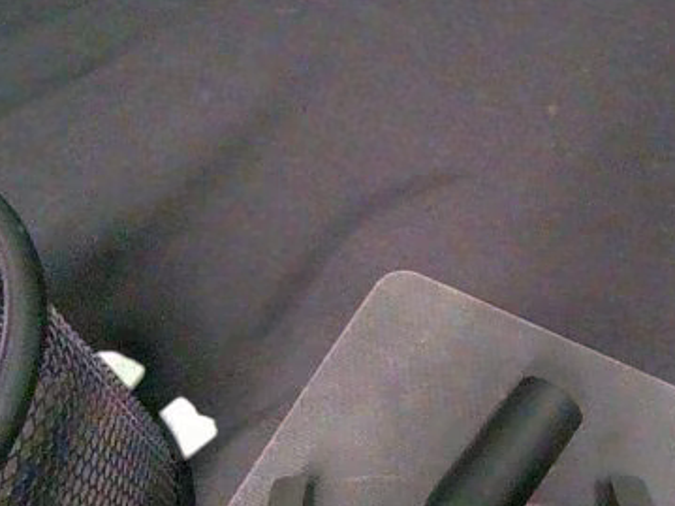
1. Find the distance between the spot at pixel (431,373) and the camera.
A) 205 millimetres
B) 382 millimetres
A
2. How far back from the lens is the spot at pixel (286,273)?
A) 154 millimetres
B) 103 millimetres
C) 230 millimetres
C
3. Give me the direct distance from the spot at pixel (286,273) to the spot at pixel (281,337).
A) 104 millimetres
B) 48 millimetres
C) 22 millimetres
C
4. Can you tell if the spot at pixel (281,337) is more than 100 millimetres away from the camera?
A) Yes
B) No
A
